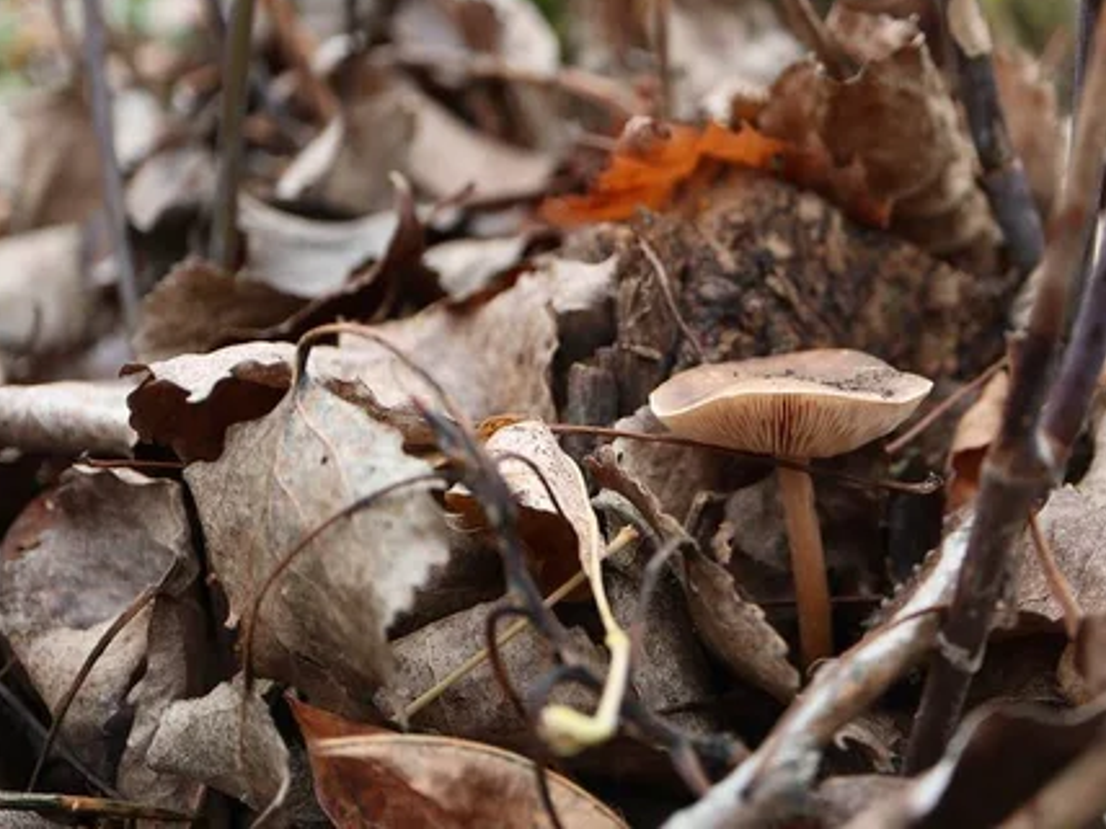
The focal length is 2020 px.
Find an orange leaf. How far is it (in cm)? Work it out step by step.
Position in the image: (660, 171)
Endpoints: (543, 218), (779, 140)
Apparent size = √((779 − 543)² + (218 − 140)²) = 249 px
Real size ≈ 5.0 cm
Distance from the camera = focal length × real size ÷ apparent size = 2020 × 5.0 ÷ 249 = 40.6 cm
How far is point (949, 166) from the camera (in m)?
0.42
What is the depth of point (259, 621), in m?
0.32
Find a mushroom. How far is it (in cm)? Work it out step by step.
Position in the image: (794, 432)
Endpoints: (776, 357), (830, 654)
Apparent size = √((830 − 776)² + (654 − 357)²) = 302 px
Real size ≈ 5.0 cm
Distance from the camera = focal length × real size ÷ apparent size = 2020 × 5.0 ÷ 302 = 33.4 cm
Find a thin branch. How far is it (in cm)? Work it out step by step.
Position in the image: (91, 662)
Endpoints: (29, 788), (177, 559)
Apparent size = √((177 − 29)² + (788 − 559)²) = 273 px
Real size ≈ 4.6 cm
Distance from the camera = focal length × real size ÷ apparent size = 2020 × 4.6 ÷ 273 = 34.0 cm
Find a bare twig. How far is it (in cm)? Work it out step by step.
Position in the image: (518, 626)
Endpoints: (406, 716), (636, 530)
Apparent size = √((636 − 406)² + (716 − 530)²) = 296 px
Real size ≈ 4.9 cm
Distance from the camera = focal length × real size ÷ apparent size = 2020 × 4.9 ÷ 296 = 33.4 cm
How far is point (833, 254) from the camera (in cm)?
41.1
